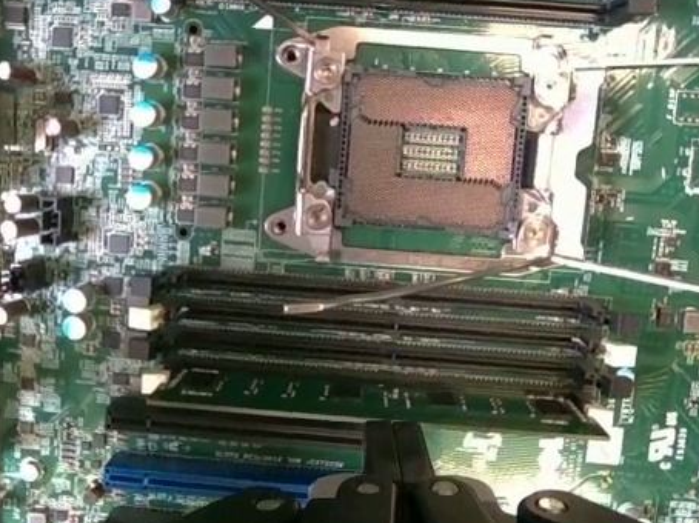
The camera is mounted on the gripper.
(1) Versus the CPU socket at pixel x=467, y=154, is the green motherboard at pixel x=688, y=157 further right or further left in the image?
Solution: right
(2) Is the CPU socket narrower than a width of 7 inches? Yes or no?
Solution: yes
